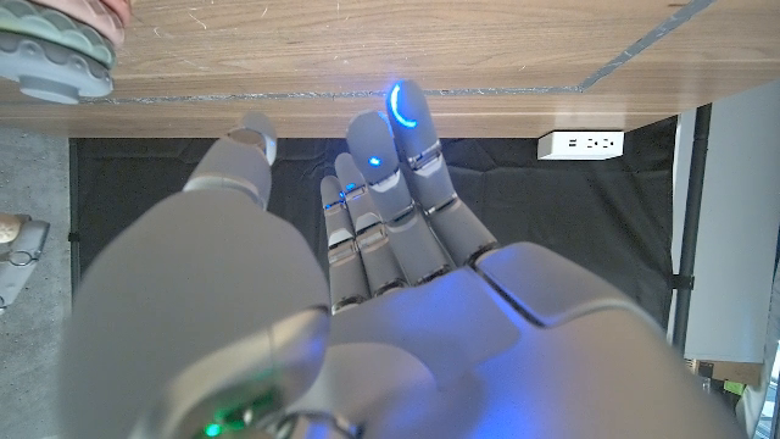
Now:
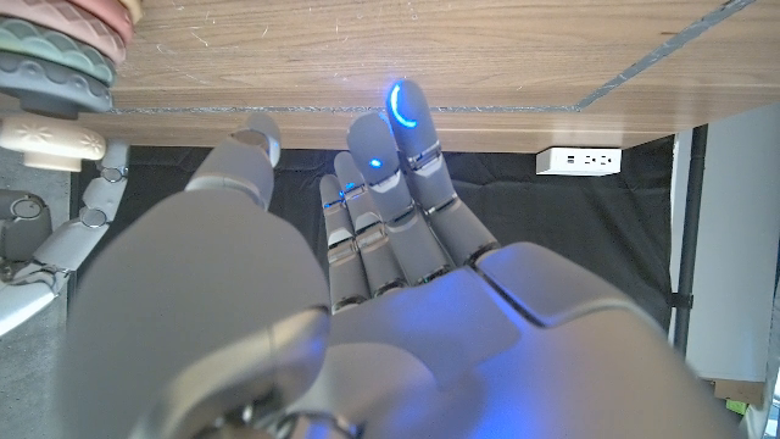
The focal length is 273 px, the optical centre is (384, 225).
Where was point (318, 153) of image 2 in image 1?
[318, 142]
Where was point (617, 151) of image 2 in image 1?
[619, 134]
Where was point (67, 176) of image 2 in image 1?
[66, 170]
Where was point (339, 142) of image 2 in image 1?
[339, 130]
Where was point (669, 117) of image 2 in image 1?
[673, 97]
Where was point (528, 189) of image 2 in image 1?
[529, 175]
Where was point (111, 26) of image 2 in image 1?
[109, 5]
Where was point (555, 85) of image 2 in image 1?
[558, 64]
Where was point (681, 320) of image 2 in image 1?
[682, 301]
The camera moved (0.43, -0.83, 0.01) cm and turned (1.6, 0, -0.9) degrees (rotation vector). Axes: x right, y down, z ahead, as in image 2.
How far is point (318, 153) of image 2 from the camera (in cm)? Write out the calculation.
In image 1: (318, 142)
Lens distortion: small
With the camera's turn undone = (318, 142) rotated by (-1.6, 0, 0.9) degrees = (320, 149)
Shift in y = 149 − 153 = -4 px, too small to triangulate
Depth ≈ 69.0 cm
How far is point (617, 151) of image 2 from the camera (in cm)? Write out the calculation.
In image 1: (619, 134)
Lens distortion: small
With the camera's turn undone = (619, 134) rotated by (-1.6, 0, 0.9) degrees = (618, 146)
Shift in y = 146 − 151 = -5 px, too small to triangulate
Depth ≈ 54.7 cm
